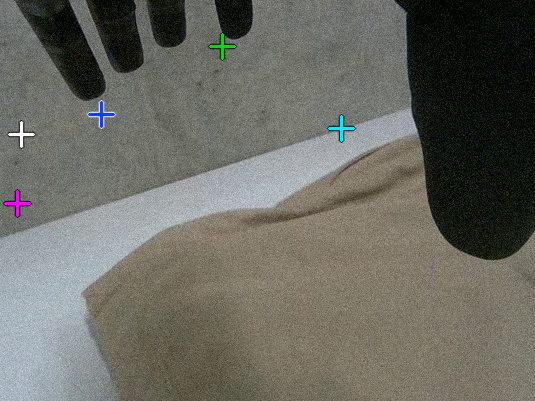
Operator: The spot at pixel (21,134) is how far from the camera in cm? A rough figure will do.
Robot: 57
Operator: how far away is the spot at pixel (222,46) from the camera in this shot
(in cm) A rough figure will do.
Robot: 70
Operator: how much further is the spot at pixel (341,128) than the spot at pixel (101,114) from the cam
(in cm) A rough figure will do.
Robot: 25
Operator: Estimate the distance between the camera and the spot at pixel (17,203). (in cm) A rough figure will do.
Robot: 58
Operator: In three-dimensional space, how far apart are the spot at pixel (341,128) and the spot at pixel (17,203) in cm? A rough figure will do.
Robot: 62
